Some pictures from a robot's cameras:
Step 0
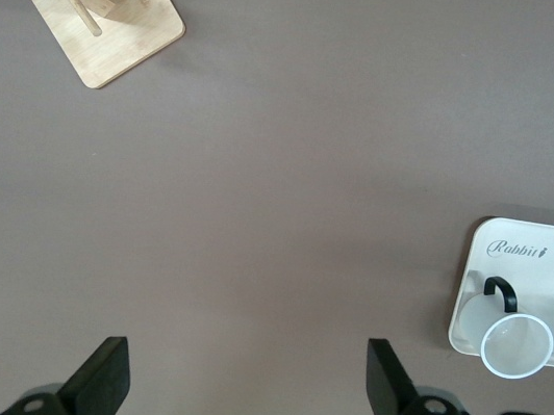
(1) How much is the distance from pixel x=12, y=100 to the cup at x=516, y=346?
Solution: Approx. 80.7 cm.
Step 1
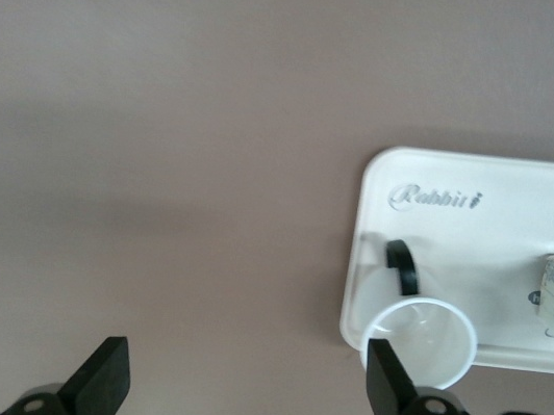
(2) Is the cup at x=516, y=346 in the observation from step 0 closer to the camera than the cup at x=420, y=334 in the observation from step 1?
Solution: No.
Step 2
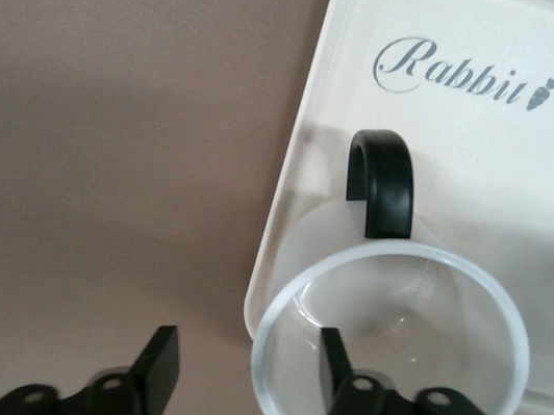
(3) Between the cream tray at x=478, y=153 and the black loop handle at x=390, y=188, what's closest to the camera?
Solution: The black loop handle.
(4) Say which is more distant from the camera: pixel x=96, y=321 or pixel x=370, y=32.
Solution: Pixel x=96, y=321.
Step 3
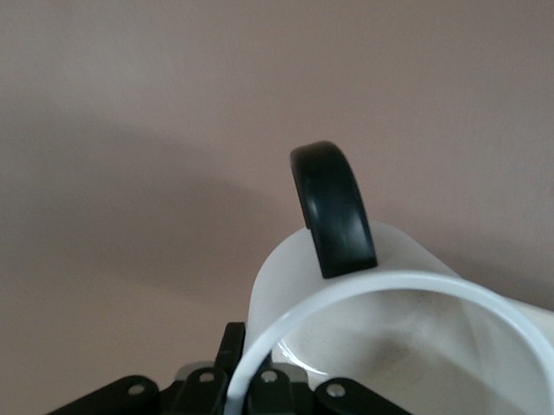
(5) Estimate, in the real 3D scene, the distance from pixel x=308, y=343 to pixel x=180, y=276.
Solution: Approx. 20.1 cm.
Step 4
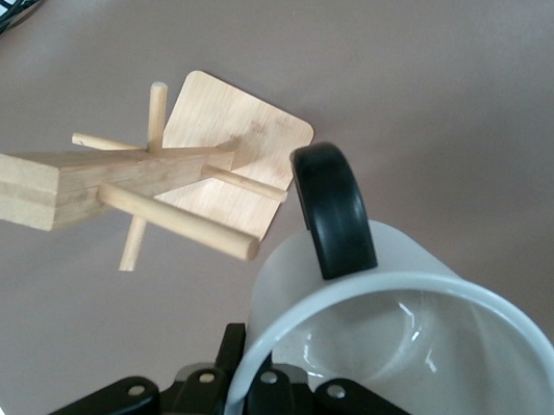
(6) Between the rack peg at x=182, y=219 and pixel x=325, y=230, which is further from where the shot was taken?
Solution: The rack peg at x=182, y=219.
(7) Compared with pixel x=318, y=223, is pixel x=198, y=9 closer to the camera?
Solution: No.
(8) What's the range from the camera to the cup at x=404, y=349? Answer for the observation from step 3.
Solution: Approx. 18.9 cm.
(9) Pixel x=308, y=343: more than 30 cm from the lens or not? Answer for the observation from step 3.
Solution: No.
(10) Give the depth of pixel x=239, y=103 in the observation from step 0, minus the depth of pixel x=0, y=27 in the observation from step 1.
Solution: 19.3 cm.
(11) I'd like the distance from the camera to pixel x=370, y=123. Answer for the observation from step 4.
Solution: Approx. 46.2 cm.
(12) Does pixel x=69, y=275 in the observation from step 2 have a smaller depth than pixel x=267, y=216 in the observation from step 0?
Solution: Yes.
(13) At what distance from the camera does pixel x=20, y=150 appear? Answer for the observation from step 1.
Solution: Approx. 40.2 cm.
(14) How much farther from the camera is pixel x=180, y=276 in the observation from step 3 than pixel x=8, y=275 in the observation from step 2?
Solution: 13.1 cm.
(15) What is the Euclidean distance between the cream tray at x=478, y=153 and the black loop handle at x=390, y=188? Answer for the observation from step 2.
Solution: Approx. 9.5 cm.
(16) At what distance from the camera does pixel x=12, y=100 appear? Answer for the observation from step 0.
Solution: Approx. 56.6 cm.
